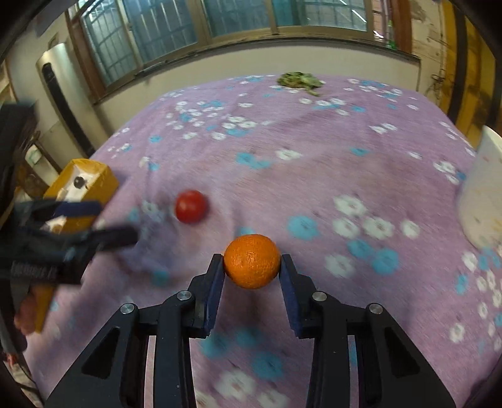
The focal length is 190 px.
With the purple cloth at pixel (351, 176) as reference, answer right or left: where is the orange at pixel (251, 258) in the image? left
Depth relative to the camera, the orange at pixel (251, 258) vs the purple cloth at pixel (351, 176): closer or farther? closer
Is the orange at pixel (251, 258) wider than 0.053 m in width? nope
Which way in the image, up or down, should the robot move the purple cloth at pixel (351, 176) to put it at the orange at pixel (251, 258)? down
